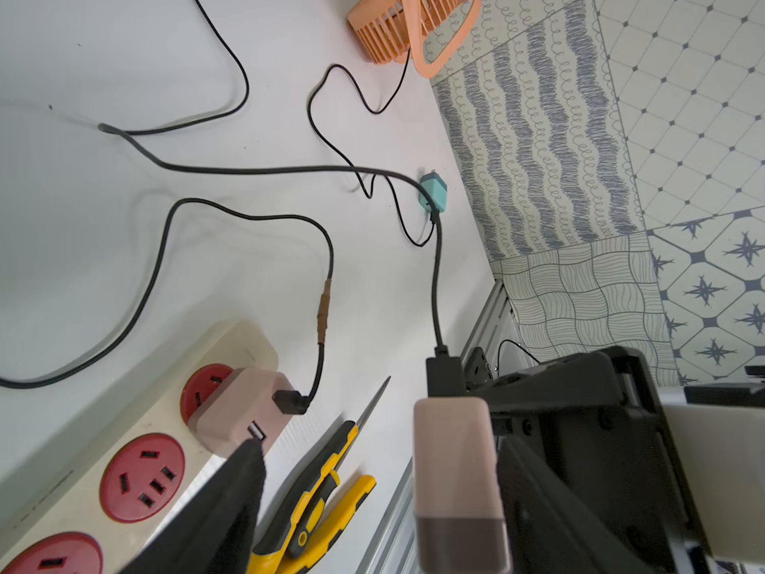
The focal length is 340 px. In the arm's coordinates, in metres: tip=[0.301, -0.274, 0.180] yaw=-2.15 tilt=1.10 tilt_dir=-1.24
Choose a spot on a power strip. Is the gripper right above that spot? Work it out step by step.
Power strip: at (148, 430)
Going straight down, the gripper lands at: (186, 422)
Offset right in the image ~ -0.014 m
Offset up in the image ~ -0.003 m
Image right, in the arm's axes = (cos(yaw), sin(yaw)) = (cos(-2.15), sin(-2.15)) = (-0.547, -0.837)
Image up, in the arm's axes = (-sin(yaw), cos(yaw)) = (0.837, -0.547)
Move = offset right * image right + offset up * image up = -0.014 * (-0.547, -0.837) + (-0.003) * (0.837, -0.547) = (0.005, 0.013) m
Target = tip + move = (0.301, -0.274) + (0.005, 0.013) = (0.306, -0.261) m
Length of the move = sqrt(0.005**2 + 0.013**2) = 0.014 m
Lined up (within 0.02 m)? 0.014 < 0.02, so yes
